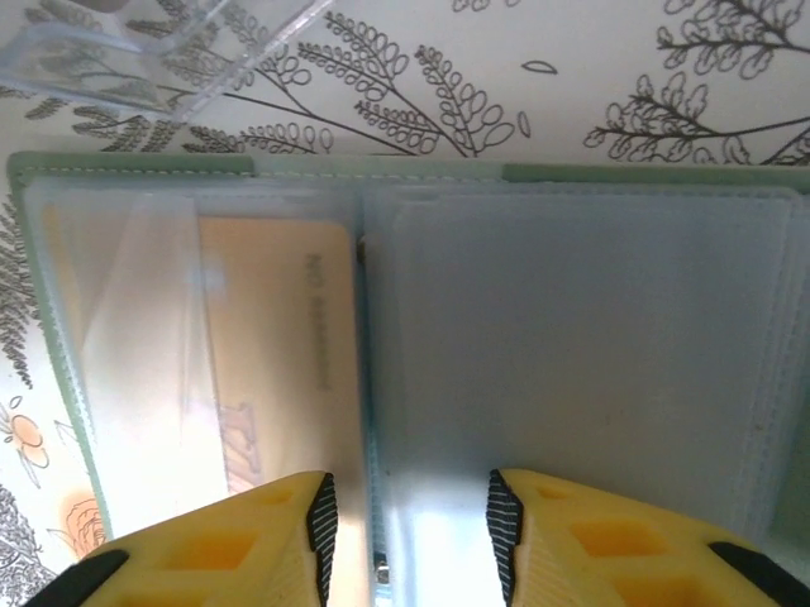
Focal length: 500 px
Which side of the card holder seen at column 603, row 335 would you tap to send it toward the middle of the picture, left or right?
right
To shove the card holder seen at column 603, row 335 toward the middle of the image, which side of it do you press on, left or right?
right
